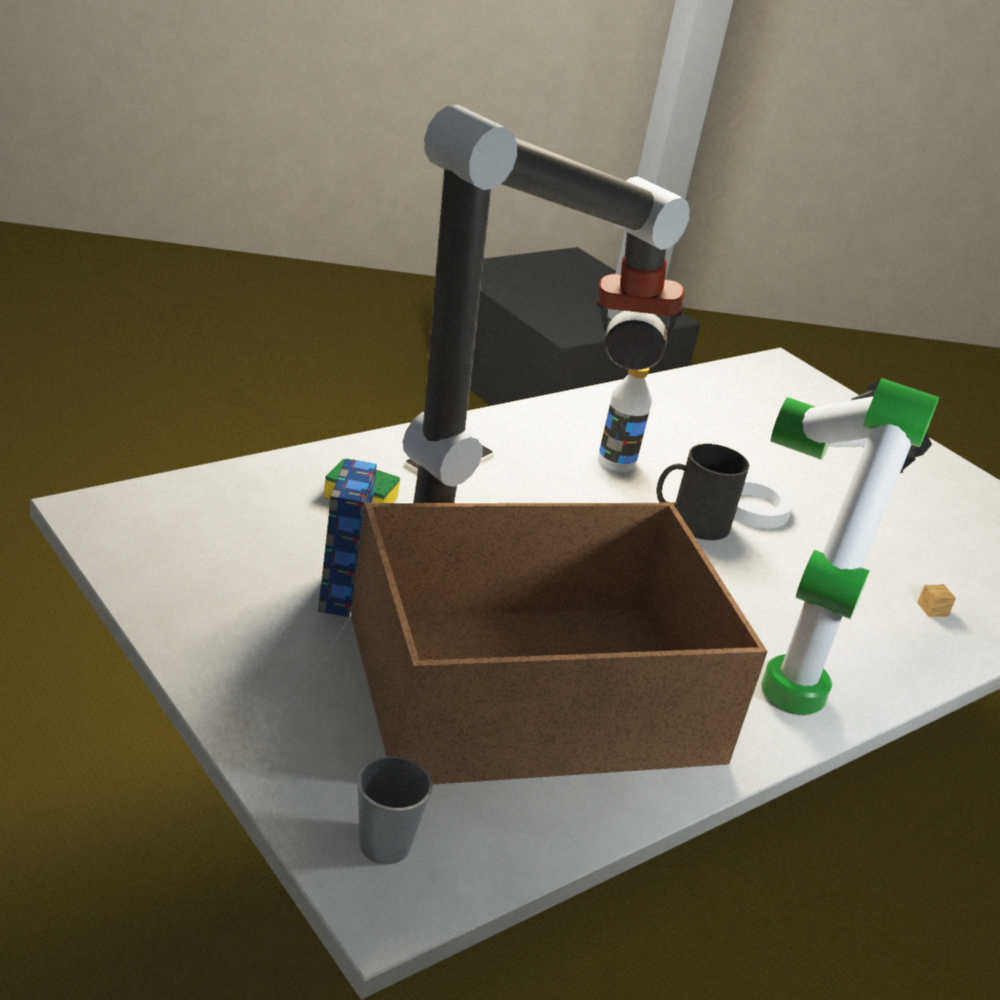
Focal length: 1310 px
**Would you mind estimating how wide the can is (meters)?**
0.08m or so.

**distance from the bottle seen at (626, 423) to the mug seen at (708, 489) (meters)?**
0.20m or so.

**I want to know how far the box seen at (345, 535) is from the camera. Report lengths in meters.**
1.59m or so.

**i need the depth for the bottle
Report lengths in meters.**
About 2.03m from the camera.

